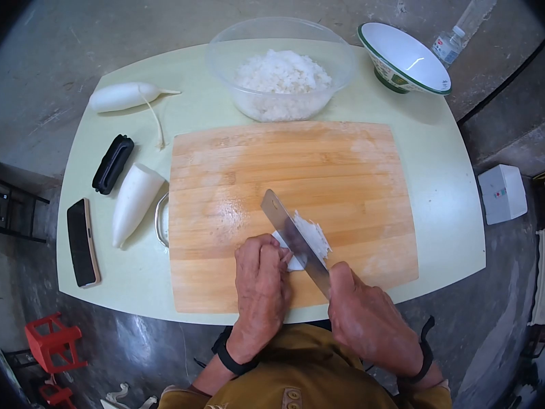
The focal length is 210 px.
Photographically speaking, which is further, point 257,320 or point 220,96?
point 220,96

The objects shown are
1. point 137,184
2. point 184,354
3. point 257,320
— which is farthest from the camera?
point 184,354

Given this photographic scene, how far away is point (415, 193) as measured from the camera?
31.2 centimetres

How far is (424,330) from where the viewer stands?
0.174 metres

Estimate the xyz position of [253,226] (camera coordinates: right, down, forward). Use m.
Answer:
(-0.026, 0.030, 0.278)

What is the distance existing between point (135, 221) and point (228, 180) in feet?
0.527

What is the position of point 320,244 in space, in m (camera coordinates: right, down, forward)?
(0.063, 0.053, 0.267)

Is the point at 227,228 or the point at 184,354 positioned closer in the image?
the point at 227,228

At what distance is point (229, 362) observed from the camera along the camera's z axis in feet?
0.699

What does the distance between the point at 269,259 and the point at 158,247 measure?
0.187 metres

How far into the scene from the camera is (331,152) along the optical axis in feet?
1.007

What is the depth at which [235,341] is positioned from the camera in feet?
0.733

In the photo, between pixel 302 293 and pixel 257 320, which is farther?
pixel 302 293

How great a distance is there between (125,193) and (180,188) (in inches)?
3.42

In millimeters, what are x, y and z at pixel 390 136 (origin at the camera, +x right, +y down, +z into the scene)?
(210, -122, 318)

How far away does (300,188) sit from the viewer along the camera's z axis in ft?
0.960

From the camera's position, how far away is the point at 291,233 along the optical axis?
0.268m

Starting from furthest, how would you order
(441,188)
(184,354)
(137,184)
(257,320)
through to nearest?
(184,354) → (441,188) → (137,184) → (257,320)

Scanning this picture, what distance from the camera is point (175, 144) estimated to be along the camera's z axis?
30.8 cm

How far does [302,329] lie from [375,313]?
0.243 meters

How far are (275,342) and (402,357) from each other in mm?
253

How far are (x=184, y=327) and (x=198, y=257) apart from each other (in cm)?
89.7

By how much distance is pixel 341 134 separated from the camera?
1.033 feet
